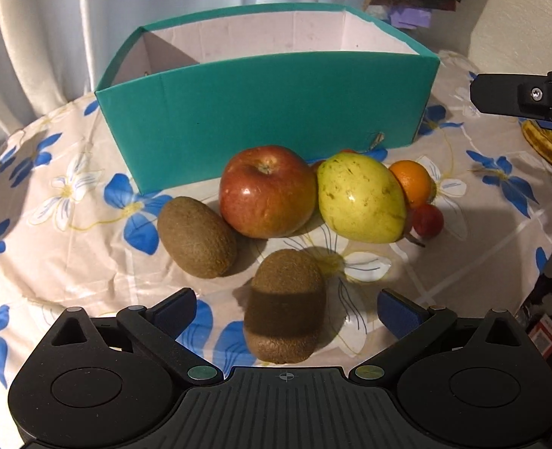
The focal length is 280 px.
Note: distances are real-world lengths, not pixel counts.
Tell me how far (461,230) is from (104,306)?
0.299m

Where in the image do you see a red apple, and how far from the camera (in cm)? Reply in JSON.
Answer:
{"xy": [268, 191], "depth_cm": 17.1}

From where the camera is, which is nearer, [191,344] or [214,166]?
[191,344]

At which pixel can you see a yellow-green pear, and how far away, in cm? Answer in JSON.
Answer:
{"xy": [361, 198], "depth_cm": 17.0}

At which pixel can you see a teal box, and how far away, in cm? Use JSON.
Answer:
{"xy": [270, 123], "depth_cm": 21.2}

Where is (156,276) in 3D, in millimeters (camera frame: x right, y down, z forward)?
(-88, 38, 193)

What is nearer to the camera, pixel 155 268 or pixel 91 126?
pixel 155 268

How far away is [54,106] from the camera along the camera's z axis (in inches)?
14.10

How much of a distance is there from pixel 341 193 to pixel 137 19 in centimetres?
46.6

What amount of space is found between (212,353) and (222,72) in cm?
18.1

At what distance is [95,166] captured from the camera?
266mm

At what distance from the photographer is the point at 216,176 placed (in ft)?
0.807

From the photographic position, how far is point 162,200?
0.236 metres

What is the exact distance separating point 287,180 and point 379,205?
0.196 ft

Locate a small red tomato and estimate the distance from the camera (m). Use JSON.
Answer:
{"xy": [428, 220], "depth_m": 0.198}

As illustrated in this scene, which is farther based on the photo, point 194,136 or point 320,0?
point 320,0

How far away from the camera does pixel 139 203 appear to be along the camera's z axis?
233 mm

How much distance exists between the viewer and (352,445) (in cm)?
3.9

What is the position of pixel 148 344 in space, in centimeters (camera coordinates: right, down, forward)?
(-3.7, 3.5, 7.1)

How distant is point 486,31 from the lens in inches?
15.23

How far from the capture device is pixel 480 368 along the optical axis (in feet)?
0.165
